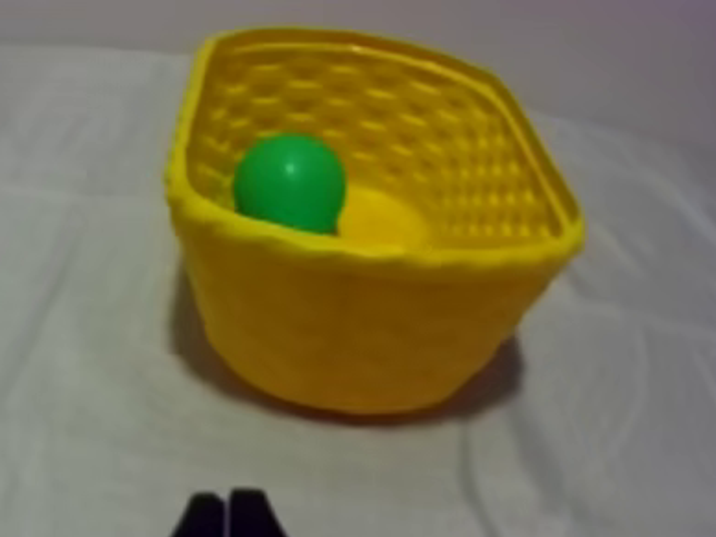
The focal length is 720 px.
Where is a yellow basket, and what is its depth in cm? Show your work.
Location: (353, 333)
Opposite edges: (166, 182), (560, 270)
Apparent size = √((560 − 166)² + (270 − 182)²) = 404 px
Actual size ≈ 16.4 cm
Distance from the camera = focal length × actual size ÷ apparent size = 720 × 16.4 ÷ 404 = 29.2 cm
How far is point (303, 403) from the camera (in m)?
0.333
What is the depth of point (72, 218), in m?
0.422
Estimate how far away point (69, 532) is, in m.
0.279
